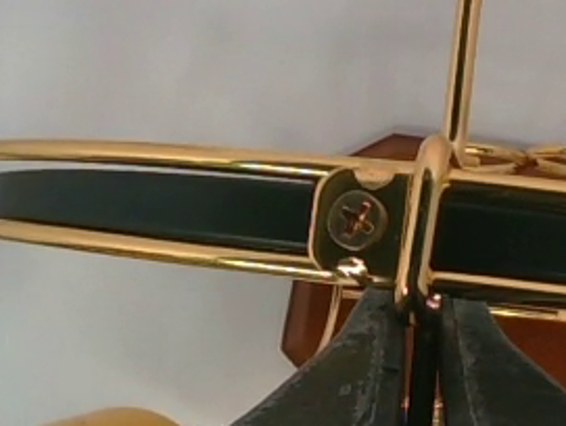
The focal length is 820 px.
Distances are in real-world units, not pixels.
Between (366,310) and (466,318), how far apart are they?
0.049 ft

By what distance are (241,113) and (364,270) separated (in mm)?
326

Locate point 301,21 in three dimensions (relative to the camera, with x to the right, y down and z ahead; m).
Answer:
(0.011, -0.100, 0.432)

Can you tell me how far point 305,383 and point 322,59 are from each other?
347 millimetres

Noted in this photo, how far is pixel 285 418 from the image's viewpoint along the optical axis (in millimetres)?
84

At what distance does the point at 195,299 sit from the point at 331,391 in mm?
345

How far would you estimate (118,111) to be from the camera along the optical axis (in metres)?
0.46

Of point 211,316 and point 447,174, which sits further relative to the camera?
point 211,316

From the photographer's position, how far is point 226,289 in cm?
42.7

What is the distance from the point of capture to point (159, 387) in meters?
0.43

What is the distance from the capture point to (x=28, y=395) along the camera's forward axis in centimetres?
45.2

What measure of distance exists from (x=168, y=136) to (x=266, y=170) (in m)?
0.33

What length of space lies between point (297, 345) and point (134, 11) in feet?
0.66

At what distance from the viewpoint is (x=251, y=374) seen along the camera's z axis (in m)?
0.42

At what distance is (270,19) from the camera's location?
1.434 feet

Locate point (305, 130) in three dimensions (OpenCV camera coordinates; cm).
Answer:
(1.3, -4.3, 42.5)

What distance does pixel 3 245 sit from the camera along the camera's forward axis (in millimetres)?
464

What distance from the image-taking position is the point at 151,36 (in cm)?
45.5

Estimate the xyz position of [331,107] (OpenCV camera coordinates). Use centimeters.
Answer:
(2.5, -5.4, 42.2)
